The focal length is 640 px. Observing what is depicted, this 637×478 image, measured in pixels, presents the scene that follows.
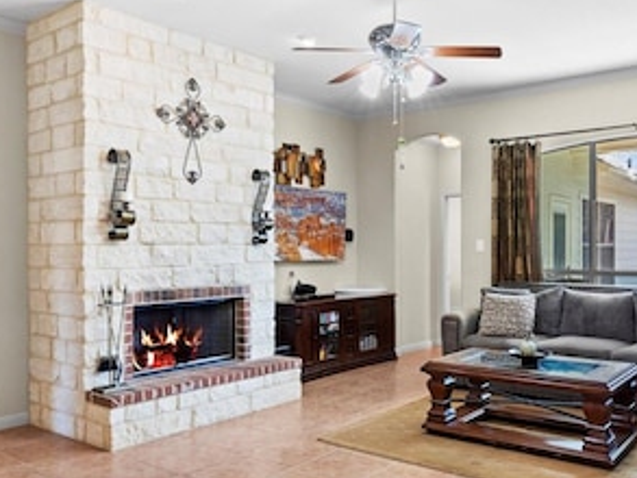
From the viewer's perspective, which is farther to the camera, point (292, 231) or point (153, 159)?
point (292, 231)

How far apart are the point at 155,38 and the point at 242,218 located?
4.96 ft

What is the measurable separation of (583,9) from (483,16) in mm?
669

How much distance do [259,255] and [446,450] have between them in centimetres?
237

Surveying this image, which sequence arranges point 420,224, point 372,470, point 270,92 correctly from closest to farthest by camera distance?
1. point 372,470
2. point 270,92
3. point 420,224

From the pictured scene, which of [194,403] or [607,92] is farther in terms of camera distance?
[607,92]

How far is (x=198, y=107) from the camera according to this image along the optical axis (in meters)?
5.04

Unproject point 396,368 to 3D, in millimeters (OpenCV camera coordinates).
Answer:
(846, 1372, 6740)

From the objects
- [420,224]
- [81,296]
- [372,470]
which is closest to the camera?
[372,470]

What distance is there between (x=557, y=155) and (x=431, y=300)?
2801 mm

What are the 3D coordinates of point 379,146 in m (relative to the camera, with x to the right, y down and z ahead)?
(0.74, -1.09, 7.59)

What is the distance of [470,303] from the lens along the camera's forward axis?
6.57 meters

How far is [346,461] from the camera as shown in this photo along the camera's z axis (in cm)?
377

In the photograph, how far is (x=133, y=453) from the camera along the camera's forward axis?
4081 millimetres

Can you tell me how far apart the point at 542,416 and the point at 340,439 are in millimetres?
1392

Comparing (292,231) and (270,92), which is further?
(292,231)

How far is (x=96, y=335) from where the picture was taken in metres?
4.41

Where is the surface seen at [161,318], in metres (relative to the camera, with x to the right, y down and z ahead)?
(-1.16, 0.60, 4.93)

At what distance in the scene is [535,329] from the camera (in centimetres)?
569

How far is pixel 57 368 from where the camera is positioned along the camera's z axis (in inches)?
181

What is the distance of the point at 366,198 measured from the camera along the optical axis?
25.2ft

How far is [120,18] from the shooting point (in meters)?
4.56

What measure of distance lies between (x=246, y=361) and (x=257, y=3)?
2739mm
